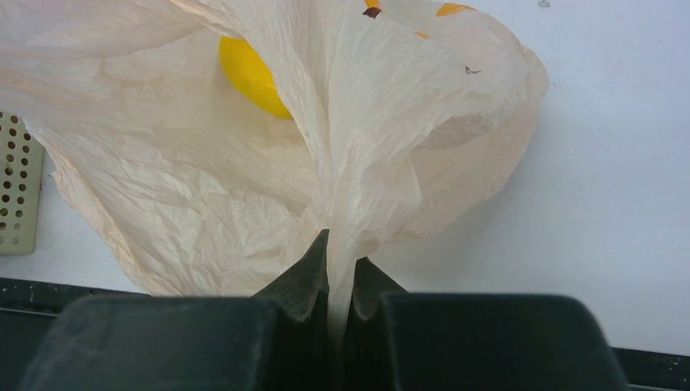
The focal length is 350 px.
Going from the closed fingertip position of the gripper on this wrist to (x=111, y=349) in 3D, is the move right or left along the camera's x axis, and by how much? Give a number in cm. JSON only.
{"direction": "left", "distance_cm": 1.7}

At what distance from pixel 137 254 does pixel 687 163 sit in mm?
449

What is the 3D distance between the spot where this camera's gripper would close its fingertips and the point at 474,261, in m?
0.21

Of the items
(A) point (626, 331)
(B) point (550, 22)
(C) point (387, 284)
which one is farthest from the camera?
(B) point (550, 22)

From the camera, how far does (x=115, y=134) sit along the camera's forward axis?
10.86 inches

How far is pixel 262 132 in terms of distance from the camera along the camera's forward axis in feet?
1.18

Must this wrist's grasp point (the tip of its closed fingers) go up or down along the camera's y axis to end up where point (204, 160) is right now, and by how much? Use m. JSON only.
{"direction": "up", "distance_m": 0.050}

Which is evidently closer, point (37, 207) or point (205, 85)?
point (205, 85)

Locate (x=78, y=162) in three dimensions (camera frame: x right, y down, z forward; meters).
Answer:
(-0.188, -0.023, 0.248)

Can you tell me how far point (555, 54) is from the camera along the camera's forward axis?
33.4cm

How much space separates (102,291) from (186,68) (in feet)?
0.83

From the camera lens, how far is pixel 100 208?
24.4 centimetres

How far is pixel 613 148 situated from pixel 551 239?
100mm

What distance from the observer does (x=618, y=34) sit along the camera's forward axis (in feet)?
1.07

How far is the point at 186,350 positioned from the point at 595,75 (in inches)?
15.95

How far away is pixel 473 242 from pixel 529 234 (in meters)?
0.05

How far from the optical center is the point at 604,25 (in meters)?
0.33

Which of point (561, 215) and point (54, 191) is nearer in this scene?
point (561, 215)

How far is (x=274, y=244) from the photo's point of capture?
27.8 cm

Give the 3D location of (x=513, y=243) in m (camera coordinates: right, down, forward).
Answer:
(0.152, 0.044, 0.314)

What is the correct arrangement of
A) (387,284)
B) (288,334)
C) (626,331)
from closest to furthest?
(288,334) < (387,284) < (626,331)

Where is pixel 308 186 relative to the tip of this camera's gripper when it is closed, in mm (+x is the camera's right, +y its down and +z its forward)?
(-30, -27, 196)

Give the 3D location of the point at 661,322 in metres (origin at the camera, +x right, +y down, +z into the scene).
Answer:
(0.261, 0.104, 0.285)

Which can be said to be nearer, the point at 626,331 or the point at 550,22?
the point at 626,331

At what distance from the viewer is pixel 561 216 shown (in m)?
0.31

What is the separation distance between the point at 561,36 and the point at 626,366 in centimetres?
29.8

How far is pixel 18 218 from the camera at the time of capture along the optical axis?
387mm
